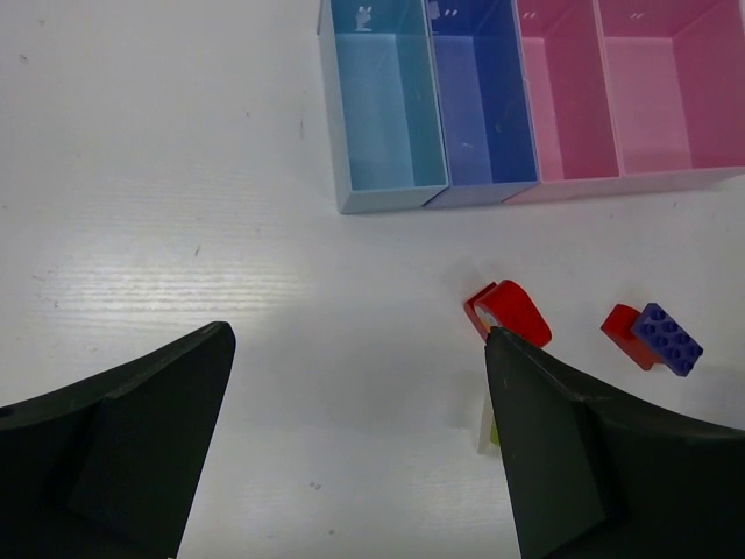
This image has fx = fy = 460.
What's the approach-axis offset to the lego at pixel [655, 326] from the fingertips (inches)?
5.4 in
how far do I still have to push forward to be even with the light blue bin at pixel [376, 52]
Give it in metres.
0.333 m
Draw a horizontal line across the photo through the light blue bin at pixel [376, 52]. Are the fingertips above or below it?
below
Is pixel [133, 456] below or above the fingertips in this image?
below
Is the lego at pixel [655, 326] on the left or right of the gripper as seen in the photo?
right
